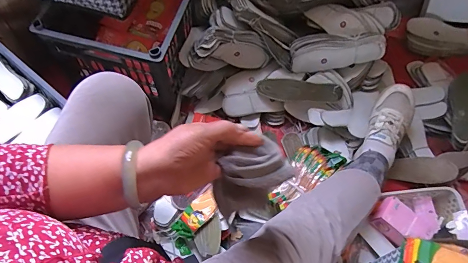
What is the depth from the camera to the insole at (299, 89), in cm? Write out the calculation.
Opposite edges: (256, 88), (342, 92)
True size across the view ≈ 23.6 cm
Apparent size = √((342 - 256)² + (92 - 88)²) = 86 px
Focal length ≈ 330 px
Depth = focal length · true size / apparent size = 330 · 23.6 / 86 = 90.6 cm
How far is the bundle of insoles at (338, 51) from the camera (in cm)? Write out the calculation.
Opposite edges: (290, 56), (386, 46)
True size across the view ≈ 26.1 cm
Apparent size = √((386 - 290)² + (56 - 46)²) = 97 px
Depth = focal length · true size / apparent size = 330 · 26.1 / 97 = 88.8 cm
